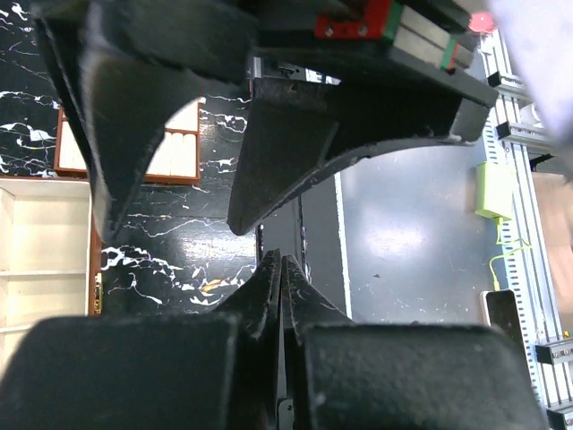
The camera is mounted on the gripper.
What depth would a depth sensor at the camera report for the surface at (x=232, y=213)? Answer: approx. 17.9 cm
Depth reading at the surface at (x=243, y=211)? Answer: approx. 17.0 cm
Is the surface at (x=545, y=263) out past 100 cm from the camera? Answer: no
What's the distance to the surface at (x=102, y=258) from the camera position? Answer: approx. 39.5 cm
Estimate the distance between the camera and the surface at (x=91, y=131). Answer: approx. 7.9 cm
